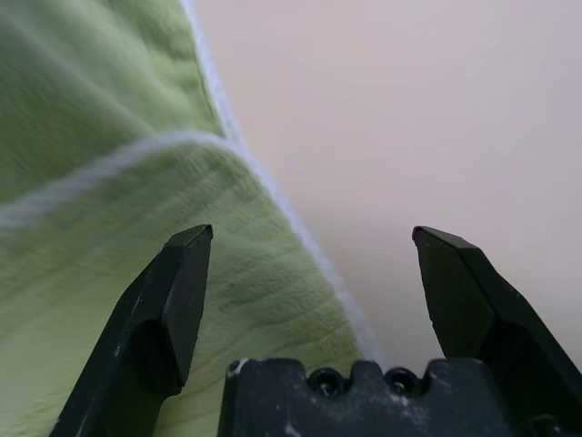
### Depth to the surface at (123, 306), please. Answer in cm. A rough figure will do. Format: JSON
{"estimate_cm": 8}

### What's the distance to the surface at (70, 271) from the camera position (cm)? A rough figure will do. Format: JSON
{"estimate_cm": 15}

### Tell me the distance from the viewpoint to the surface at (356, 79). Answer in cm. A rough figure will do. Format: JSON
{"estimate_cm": 19}

